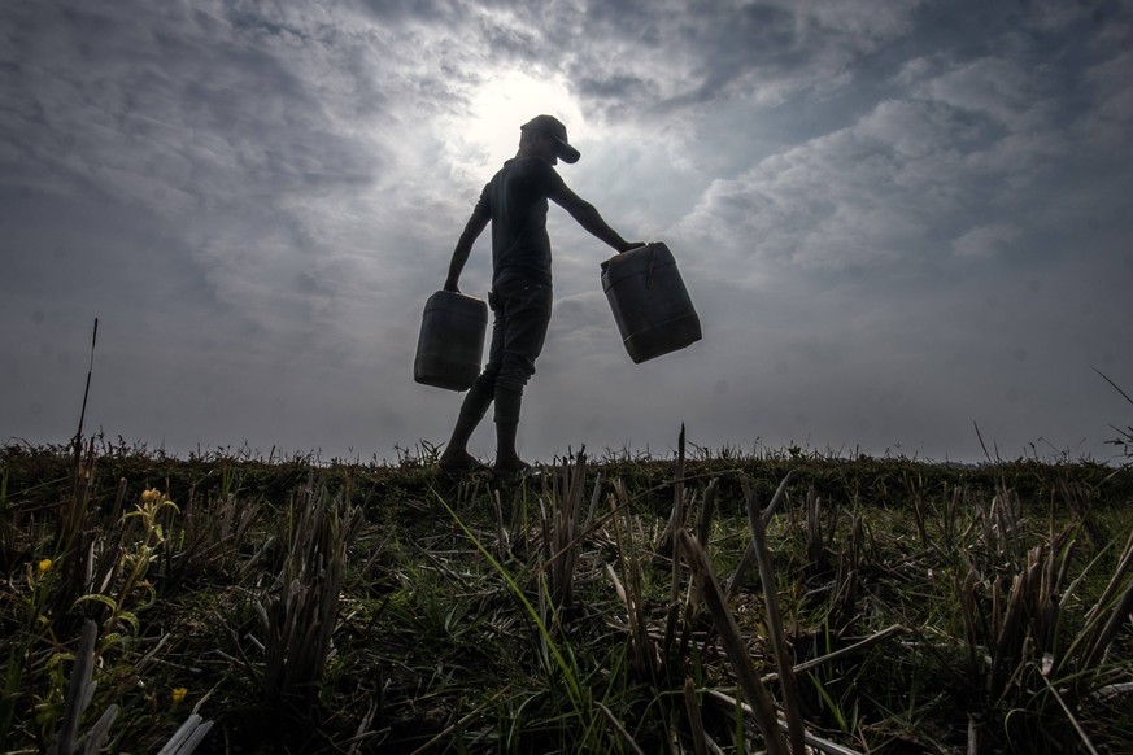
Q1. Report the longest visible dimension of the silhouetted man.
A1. 5 ft

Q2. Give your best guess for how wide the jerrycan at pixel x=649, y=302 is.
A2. 1 ft

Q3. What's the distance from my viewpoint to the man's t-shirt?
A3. 13 ft

